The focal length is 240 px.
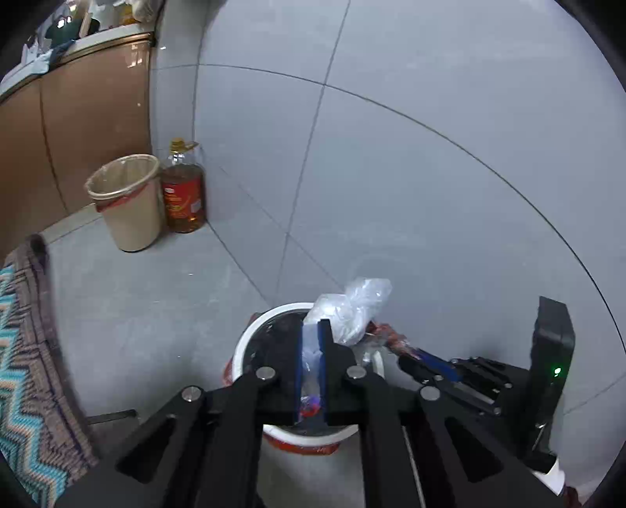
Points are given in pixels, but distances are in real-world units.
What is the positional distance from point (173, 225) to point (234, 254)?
0.922 ft

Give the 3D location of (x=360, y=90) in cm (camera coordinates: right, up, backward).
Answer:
(6.4, 21.8, -24.1)

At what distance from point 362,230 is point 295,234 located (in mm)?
168

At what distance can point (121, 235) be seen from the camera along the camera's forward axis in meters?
0.629

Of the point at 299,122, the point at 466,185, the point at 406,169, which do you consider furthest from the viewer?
the point at 299,122

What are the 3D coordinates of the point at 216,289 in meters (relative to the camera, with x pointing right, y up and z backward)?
(-0.292, -0.084, -0.709)

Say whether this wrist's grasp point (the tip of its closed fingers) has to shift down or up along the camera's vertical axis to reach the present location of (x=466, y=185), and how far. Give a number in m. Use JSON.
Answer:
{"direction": "up", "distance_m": 0.116}

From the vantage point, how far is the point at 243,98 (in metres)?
0.420

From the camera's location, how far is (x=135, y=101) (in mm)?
560

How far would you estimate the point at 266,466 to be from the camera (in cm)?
40.1

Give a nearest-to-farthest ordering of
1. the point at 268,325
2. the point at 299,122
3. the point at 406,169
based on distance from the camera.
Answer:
the point at 406,169
the point at 299,122
the point at 268,325

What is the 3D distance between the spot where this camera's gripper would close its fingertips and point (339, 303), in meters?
0.027

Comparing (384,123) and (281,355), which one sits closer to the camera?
(281,355)

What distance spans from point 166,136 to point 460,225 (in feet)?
2.926

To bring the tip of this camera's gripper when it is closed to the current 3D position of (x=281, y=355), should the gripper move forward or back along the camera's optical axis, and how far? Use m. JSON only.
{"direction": "back", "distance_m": 0.036}

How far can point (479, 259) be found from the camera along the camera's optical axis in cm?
22.1

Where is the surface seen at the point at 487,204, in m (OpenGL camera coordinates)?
(0.183, 0.060, -0.192)

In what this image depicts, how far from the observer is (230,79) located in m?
0.426

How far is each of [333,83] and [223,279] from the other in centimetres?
64.4

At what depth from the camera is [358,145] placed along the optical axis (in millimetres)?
284

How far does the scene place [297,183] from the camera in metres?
0.407

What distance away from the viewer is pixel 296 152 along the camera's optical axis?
0.375 metres

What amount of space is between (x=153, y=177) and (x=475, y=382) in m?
0.863

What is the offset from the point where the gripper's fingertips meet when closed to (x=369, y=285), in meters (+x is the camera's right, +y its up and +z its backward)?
(0.041, 0.019, -0.028)

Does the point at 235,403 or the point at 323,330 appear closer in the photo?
the point at 235,403

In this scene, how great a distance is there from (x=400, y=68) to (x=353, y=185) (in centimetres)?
17.7

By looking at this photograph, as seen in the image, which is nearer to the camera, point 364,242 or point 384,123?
point 384,123
